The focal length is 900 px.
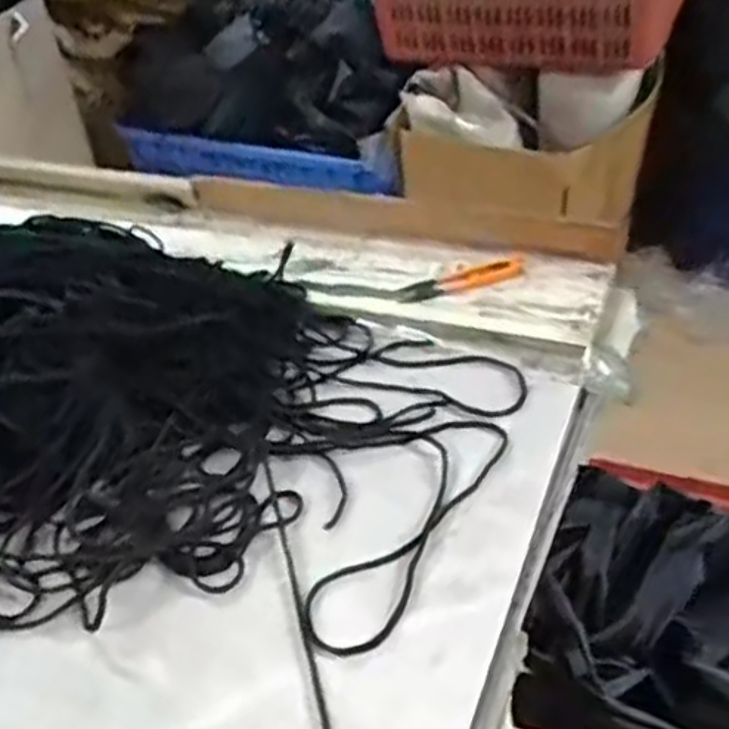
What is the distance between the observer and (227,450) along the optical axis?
0.571m

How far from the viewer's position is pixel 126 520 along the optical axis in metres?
0.533

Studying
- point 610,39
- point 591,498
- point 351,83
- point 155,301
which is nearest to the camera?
point 155,301

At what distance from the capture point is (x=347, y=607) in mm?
474

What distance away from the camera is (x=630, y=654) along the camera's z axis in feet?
2.833

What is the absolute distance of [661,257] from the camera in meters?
1.869

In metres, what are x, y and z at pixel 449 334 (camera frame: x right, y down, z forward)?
(0.061, -0.022, 0.647)

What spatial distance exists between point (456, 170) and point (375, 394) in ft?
3.279

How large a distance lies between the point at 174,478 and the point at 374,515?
12.7 cm

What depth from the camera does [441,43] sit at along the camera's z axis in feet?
5.239

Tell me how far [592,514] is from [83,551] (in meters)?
0.639

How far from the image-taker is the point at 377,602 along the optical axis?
475 mm

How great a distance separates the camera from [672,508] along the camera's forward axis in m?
1.020

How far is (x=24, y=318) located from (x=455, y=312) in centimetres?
29.5

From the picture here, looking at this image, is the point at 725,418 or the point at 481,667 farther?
the point at 725,418

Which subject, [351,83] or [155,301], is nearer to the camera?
[155,301]

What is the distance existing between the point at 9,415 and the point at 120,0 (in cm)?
161.4

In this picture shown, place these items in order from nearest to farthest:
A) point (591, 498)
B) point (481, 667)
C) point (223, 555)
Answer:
point (481, 667), point (223, 555), point (591, 498)

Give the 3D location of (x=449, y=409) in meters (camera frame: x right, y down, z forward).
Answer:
(0.056, 0.030, 0.588)

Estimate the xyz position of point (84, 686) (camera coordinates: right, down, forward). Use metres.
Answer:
(-0.139, 0.161, 0.454)

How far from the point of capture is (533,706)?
2.766 ft

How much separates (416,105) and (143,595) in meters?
1.129

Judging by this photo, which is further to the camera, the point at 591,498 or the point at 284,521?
the point at 591,498
